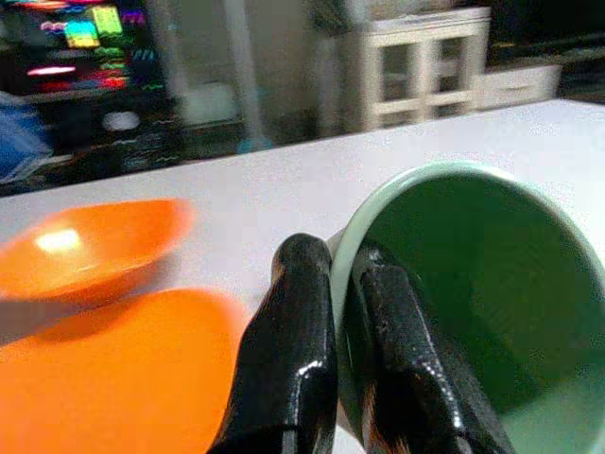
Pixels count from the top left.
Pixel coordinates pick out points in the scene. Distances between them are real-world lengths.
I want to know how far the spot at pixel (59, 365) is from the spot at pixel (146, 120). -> Approx. 0.83 m.
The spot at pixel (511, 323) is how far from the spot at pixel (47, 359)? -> Approx. 0.31 m.
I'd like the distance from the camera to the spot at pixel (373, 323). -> Approx. 0.06 m.
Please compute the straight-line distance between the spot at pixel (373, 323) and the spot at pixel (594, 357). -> Approx. 0.07 m.
